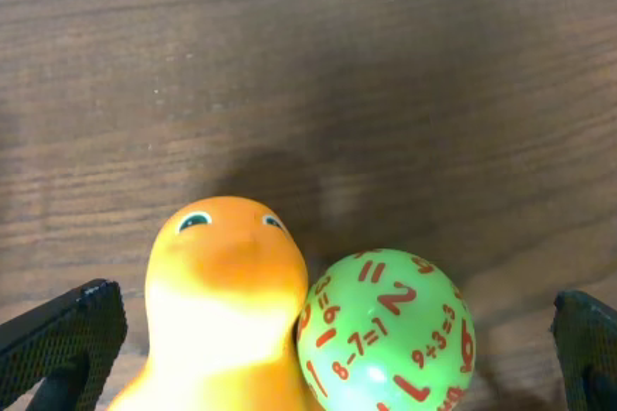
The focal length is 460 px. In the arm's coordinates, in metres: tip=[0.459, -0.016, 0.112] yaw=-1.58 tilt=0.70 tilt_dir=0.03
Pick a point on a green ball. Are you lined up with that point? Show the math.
Green ball: at (387, 348)
Spot straight below the gripper: (340, 306)
Offset right in the picture ≈ 0.015 m
Offset up in the picture ≈ -0.012 m
Picture right, in the arm's axes = (cos(yaw), sin(yaw)) = (cos(-1.58), sin(-1.58)) = (-0.009, -1.000)
Picture up, in the arm's axes = (-sin(yaw), cos(yaw)) = (1.000, -0.009)
Move = offset right × picture right + offset up × picture up = 0.015 × (-0.009, -1.000) + (-0.012) × (1.000, -0.009) = (-0.012, -0.015) m
Goal = tip + move = (0.459, -0.016) + (-0.012, -0.015) = (0.447, -0.031) m
Length of the move = √((-0.012)² + (-0.015)²) = 0.019 m
Lined up (within 0.02 m)? 0.019 < 0.02, so yes
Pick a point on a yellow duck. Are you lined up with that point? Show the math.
Yellow duck: at (228, 271)
Spot straight below the gripper: (340, 306)
Offset right in the picture ≈ -0.038 m
Offset up in the picture ≈ 0.012 m
Picture right, in the arm's axes = (cos(yaw), sin(yaw)) = (cos(-1.58), sin(-1.58)) = (-0.009, -1.000)
Picture up, in the arm's axes = (-sin(yaw), cos(yaw)) = (1.000, -0.009)
Move = offset right × picture right + offset up × picture up = -0.038 × (-0.009, -1.000) + 0.012 × (1.000, -0.009) = (0.012, 0.038) m
Goal = tip + move = (0.459, -0.016) + (0.012, 0.038) = (0.471, 0.022) m
Length of the move = √(0.012² + 0.038²) = 0.040 m
Lined up (within 0.02 m)? 0.040 ≥ 0.02, so no
